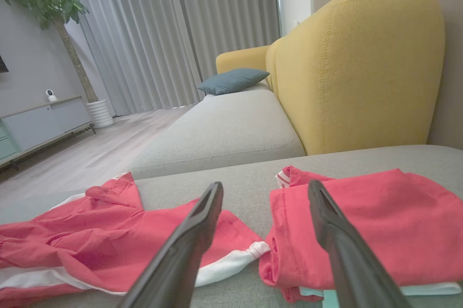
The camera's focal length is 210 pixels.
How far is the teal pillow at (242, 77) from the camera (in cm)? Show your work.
True span ≈ 53.8 cm
Endpoints: (202, 90), (265, 71)
Span in pixels = sqrt((265 - 202)^2 + (90 - 71)^2) = 66 px
Distance from the camera = focal length * true span / span in pixels = 210 * 53.8 / 66 = 171.2 cm
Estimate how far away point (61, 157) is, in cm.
201.7
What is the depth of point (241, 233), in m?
0.241
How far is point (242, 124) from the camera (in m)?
0.738
